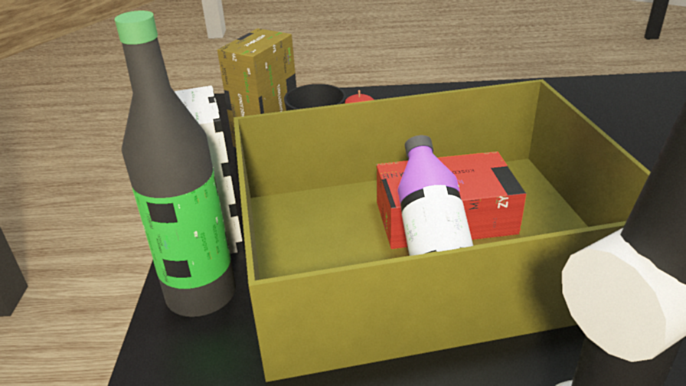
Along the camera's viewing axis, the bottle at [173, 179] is 520 mm out.
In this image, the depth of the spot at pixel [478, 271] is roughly 516 mm.
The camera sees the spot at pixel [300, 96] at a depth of 801 mm.
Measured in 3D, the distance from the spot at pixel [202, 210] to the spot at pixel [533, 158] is 479 mm.
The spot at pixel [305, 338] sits 521 mm from the camera.
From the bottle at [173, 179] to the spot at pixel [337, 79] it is 2421 mm.
